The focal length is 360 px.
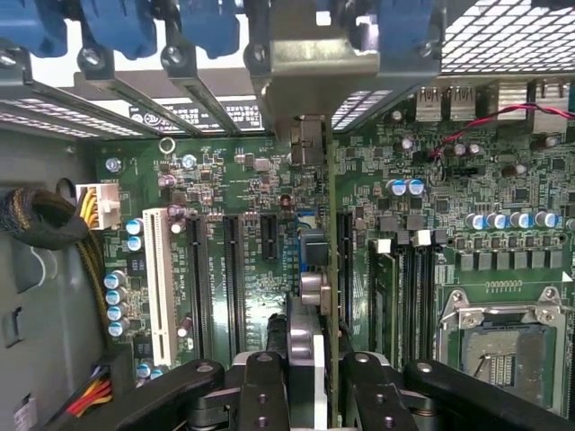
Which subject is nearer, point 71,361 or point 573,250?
point 71,361

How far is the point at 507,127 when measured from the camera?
0.182 m

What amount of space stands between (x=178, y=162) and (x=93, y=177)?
49 mm

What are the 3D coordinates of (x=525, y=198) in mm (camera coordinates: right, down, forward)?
(136, -12, 200)

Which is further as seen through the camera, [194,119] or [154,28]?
[194,119]

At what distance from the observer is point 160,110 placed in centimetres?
12.9

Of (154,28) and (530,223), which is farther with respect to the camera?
(530,223)

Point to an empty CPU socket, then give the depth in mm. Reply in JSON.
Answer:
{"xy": [503, 346], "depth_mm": 207}

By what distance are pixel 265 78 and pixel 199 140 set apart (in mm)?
112

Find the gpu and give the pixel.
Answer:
(328,224)

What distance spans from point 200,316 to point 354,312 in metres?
0.088

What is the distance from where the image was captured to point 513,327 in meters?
0.206

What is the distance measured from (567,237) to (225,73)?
0.709ft

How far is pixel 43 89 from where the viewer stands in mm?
94

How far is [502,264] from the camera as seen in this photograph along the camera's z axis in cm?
19.7

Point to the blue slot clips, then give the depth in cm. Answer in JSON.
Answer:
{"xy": [118, 21], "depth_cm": 7.3}

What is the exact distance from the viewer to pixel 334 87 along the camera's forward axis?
98mm

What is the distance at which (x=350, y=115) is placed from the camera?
142 mm

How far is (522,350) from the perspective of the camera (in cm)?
20.8

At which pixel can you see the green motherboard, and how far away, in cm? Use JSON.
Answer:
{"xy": [242, 224], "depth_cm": 19.9}

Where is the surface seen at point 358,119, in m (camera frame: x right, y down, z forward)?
(0.031, -0.043, 0.153)
